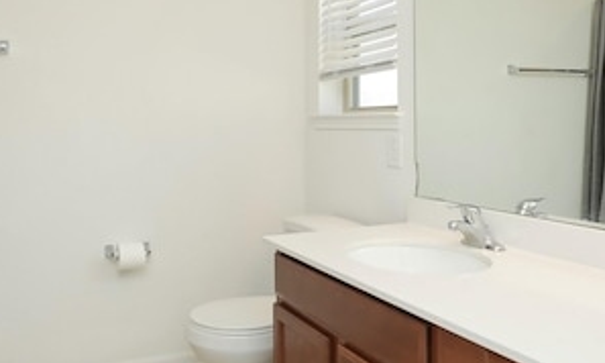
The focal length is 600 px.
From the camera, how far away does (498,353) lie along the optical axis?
1114 mm

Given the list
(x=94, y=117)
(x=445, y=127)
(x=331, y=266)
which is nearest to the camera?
(x=331, y=266)

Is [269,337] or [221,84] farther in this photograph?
[221,84]

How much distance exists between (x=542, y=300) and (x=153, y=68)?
1.90 metres

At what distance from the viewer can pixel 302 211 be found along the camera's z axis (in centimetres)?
297

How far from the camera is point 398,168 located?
2.27 m

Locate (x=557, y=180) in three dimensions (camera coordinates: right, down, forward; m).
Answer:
(0.69, -0.01, 1.66)

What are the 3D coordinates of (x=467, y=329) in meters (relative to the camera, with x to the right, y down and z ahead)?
(0.31, 0.27, 1.17)

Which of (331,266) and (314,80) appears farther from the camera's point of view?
(314,80)

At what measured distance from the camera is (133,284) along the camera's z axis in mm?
2667

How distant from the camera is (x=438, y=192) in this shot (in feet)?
6.81

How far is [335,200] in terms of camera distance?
269 centimetres

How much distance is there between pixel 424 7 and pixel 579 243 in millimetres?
955

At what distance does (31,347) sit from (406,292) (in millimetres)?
1823

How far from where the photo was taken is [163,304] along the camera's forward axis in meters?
2.73

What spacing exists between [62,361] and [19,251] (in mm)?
506

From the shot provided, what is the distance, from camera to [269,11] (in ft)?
9.24

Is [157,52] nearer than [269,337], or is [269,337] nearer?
[269,337]

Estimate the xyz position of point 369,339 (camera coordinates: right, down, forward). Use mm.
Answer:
(159, 371, 1485)

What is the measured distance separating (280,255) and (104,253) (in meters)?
1.01

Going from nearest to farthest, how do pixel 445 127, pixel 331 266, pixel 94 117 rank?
pixel 331 266
pixel 445 127
pixel 94 117

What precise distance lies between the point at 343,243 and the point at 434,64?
0.71m

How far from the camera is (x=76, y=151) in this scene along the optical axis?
251 centimetres
